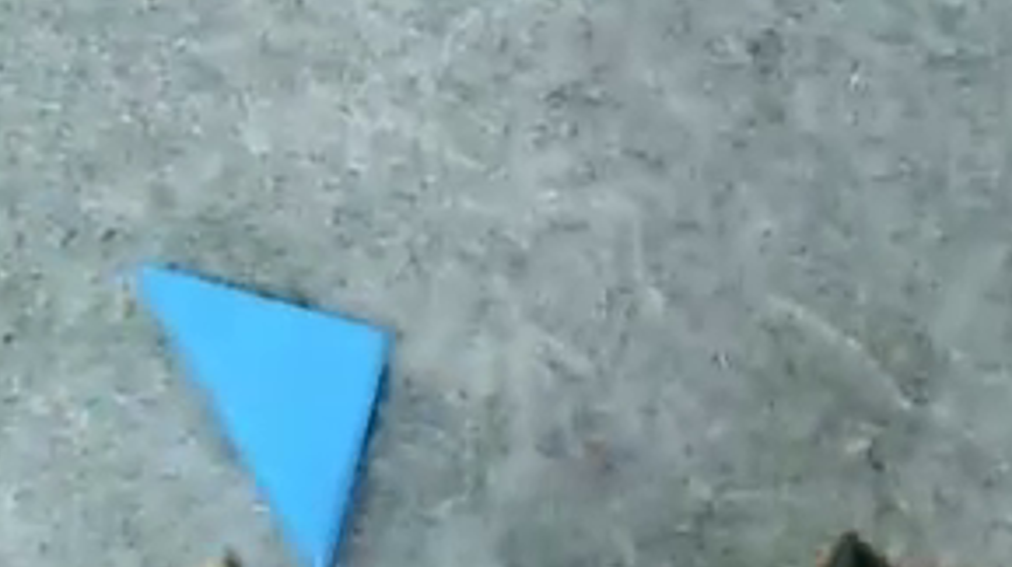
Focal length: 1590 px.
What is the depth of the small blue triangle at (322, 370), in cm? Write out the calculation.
Physical size ≈ 2.4 cm
Opposite edges: (225, 429), (387, 332)
Size in the image = √((387 - 225)² + (429 - 332)²) = 189 px
Depth = focal length × physical size / size in the image = 1590 × 2.4 / 189 = 20.2 cm
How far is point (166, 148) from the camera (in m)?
0.211
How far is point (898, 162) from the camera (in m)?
0.218
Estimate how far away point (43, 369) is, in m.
0.200
